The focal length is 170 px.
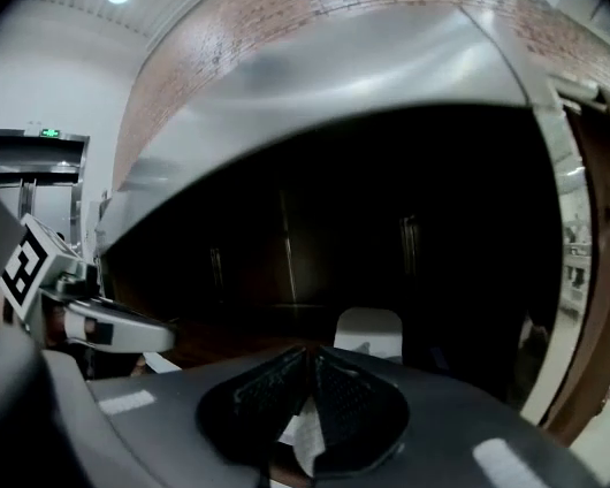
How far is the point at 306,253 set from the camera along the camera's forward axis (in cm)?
54.3

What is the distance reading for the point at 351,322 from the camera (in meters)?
0.281

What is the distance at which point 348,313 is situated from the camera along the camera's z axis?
317mm

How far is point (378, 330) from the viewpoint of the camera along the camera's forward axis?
24.0 centimetres

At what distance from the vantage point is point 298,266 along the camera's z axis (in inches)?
21.79

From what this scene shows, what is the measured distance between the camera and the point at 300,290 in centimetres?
54.9

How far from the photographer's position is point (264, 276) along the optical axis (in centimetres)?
60.8

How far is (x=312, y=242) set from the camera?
53.5 cm

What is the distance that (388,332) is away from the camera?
23.3 cm
